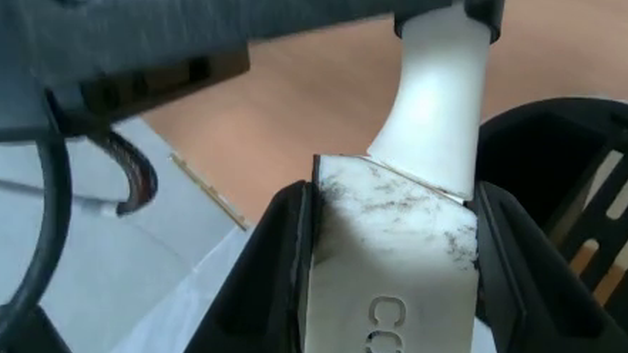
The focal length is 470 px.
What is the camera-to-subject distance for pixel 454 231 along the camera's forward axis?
0.115 m

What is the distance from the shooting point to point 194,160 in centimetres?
60.0

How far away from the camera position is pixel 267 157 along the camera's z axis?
561mm

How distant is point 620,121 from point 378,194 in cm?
18.2

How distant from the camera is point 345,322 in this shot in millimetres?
118

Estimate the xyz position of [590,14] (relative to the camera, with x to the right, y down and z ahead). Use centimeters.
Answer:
(31.9, -18.7, 51.9)

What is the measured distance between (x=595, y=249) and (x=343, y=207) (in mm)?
149

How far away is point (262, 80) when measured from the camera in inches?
25.19

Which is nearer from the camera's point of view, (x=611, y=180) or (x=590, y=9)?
(x=611, y=180)

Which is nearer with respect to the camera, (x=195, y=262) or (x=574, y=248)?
(x=574, y=248)

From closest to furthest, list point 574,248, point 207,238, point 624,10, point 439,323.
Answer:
point 439,323
point 574,248
point 624,10
point 207,238

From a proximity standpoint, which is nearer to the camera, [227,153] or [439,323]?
[439,323]

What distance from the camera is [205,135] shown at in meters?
0.618

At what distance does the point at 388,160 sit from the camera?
0.398ft

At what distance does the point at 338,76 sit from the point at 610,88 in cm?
30.9

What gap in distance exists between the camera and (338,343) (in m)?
0.118

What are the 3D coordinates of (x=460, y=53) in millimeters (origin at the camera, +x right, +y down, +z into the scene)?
(39, -33, 123)

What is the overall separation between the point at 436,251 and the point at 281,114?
0.492 m

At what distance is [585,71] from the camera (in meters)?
0.478

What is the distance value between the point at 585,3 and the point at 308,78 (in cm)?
34.5

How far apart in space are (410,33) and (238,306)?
0.084 meters

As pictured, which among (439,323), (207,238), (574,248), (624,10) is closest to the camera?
(439,323)

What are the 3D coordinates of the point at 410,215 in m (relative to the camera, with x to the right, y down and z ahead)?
(0.025, 0.010, 0.116)
